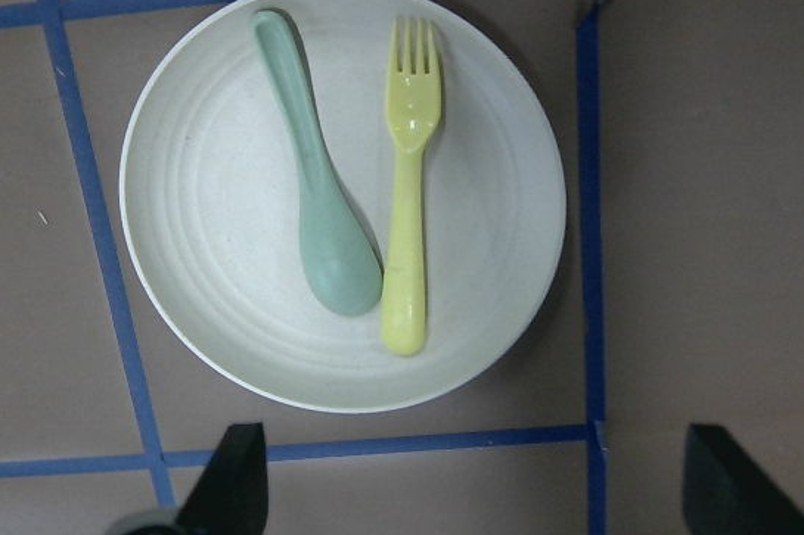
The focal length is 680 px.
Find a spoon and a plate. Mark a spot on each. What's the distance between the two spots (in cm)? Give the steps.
Spoon: pixel (338, 258), depth ≈ 32.6 cm
Plate: pixel (208, 182), depth ≈ 32.6 cm
Difference in the image plane ≈ 7.2 cm
Depth difference = 32.6 - 32.6 = 0.0 cm
Distance = sqrt(difference in the image plane^2 + depth difference^2) = sqrt(7.2^2 + 0.0^2) = 7.2 cm
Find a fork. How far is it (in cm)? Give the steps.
Pixel: (415, 74)
Opposite edges: (408, 354), (415, 20)
Span in the image = sqrt((415 - 408)^2 + (354 - 20)^2) = 334 px
True span ≈ 16.0 cm
Depth = focal length * true span / span in the image = 680 * 16.0 / 334 = 32.6 cm
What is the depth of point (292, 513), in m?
0.39
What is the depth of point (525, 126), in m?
0.32
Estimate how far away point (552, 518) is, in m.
0.38
